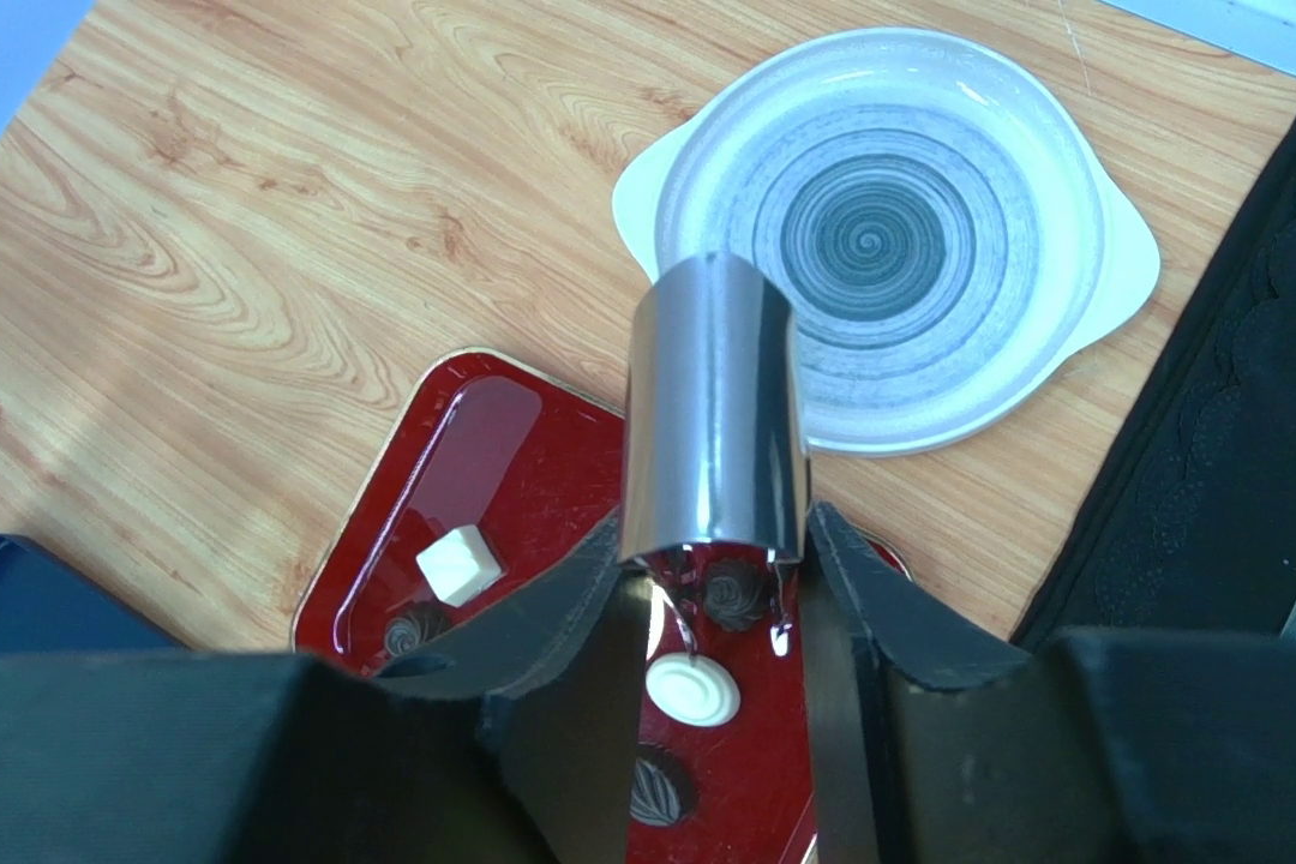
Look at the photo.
how far is it the white cube located at (457, 562) to the red tray located at (499, 460)
[centimetres] No need to be exact. Leave out the unit.
5
is the white cube over 7 centimetres wide
Yes or no?
No
